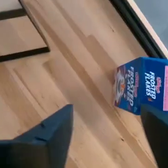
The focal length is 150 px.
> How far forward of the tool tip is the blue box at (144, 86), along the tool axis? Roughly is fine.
0.07 m
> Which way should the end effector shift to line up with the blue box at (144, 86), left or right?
Right
